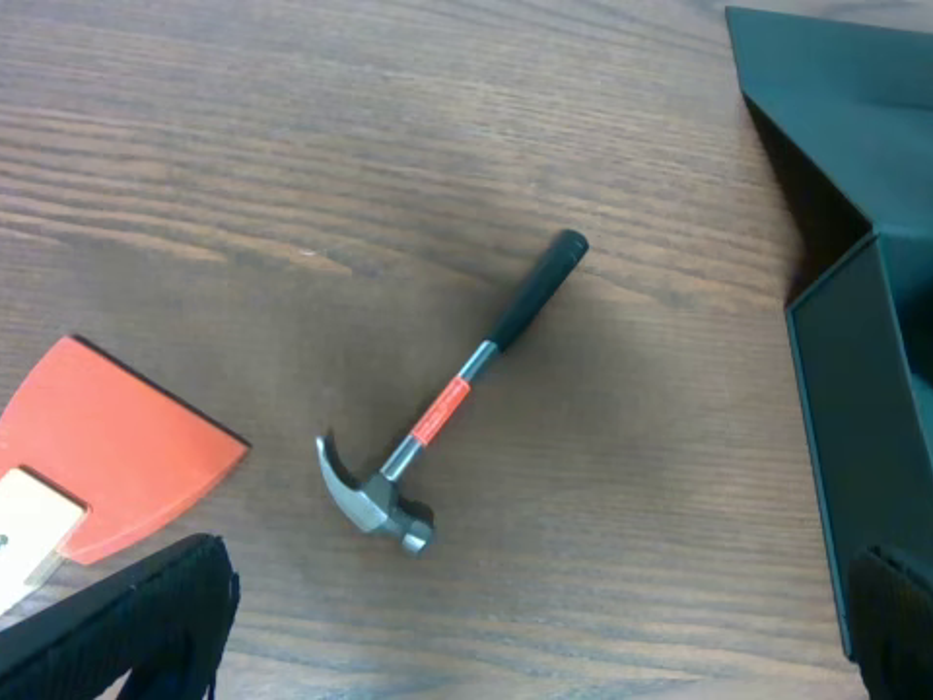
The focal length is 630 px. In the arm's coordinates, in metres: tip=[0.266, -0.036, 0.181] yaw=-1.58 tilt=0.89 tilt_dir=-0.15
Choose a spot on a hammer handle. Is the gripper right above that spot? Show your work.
Hammer handle: at (570, 245)
Spot straight below the gripper: (463, 613)
Offset right in the picture: about 0.046 m
Offset up in the picture: about 0.182 m
Picture right, in the arm's axes = (cos(yaw), sin(yaw)) = (cos(-1.58), sin(-1.58)) = (-0.009, -1.000)
Picture up, in the arm's axes = (-sin(yaw), cos(yaw)) = (1.000, -0.009)
Move = offset right * picture right + offset up * picture up = 0.046 * (-0.009, -1.000) + 0.182 * (1.000, -0.009) = (0.182, -0.048) m
New position = tip + move = (0.266, -0.036) + (0.182, -0.048) = (0.448, -0.084) m
Distance to move = sqrt(0.182^2 + (-0.048)^2) = 0.188 m
Lined up (within 0.02 m)? 0.188 >= 0.02, so no
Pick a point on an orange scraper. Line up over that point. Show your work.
Orange scraper: at (103, 457)
Spot straight below the gripper: (463, 613)
Offset right in the picture: about -0.153 m
Offset up in the picture: about 0.057 m
Picture right, in the arm's axes = (cos(yaw), sin(yaw)) = (cos(-1.58), sin(-1.58)) = (-0.009, -1.000)
Picture up, in the arm's axes = (-sin(yaw), cos(yaw)) = (1.000, -0.009)
Move = offset right * picture right + offset up * picture up = -0.153 * (-0.009, -1.000) + 0.057 * (1.000, -0.009) = (0.058, 0.152) m
New position = tip + move = (0.266, -0.036) + (0.058, 0.152) = (0.324, 0.116) m
Distance to move = sqrt(0.058^2 + 0.152^2) = 0.163 m
Lined up already (within 0.02 m)? 0.163 >= 0.02, so no
